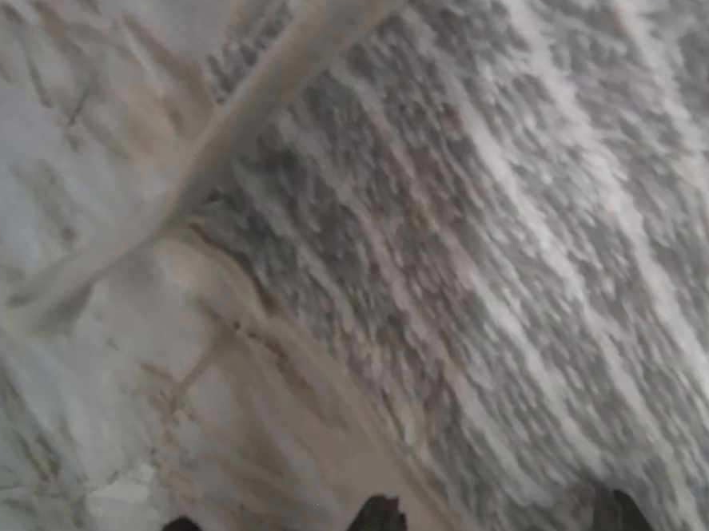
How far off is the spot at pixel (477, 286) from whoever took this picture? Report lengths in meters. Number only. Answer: 0.097
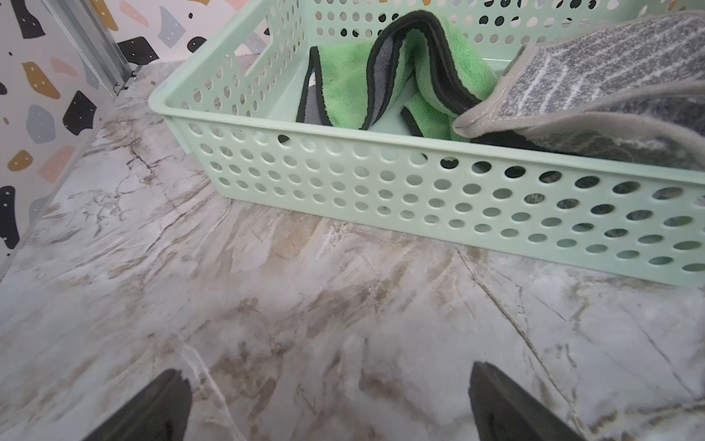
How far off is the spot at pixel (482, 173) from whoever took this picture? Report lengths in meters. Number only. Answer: 0.146
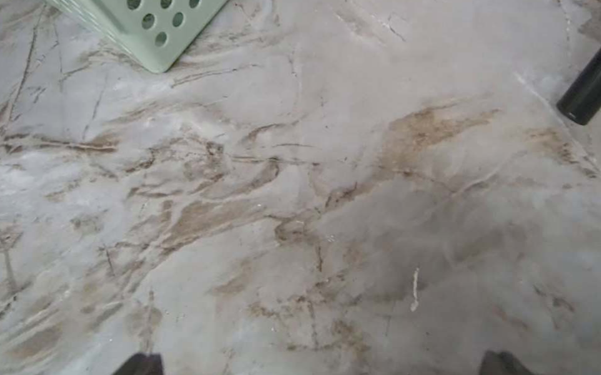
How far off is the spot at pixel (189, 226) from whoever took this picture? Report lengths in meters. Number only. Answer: 0.222
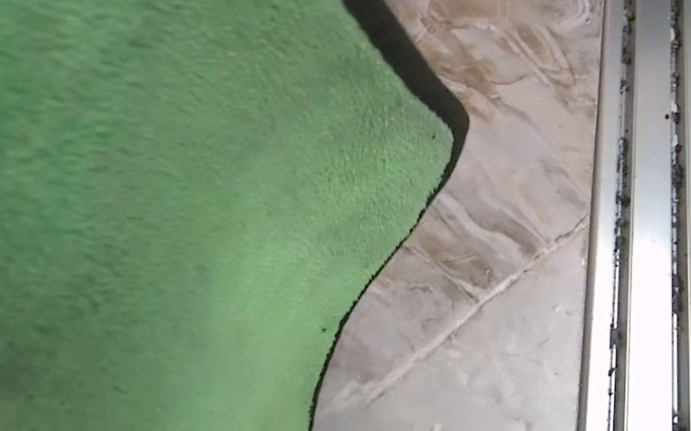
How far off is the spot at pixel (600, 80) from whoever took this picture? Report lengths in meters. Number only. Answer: 0.336
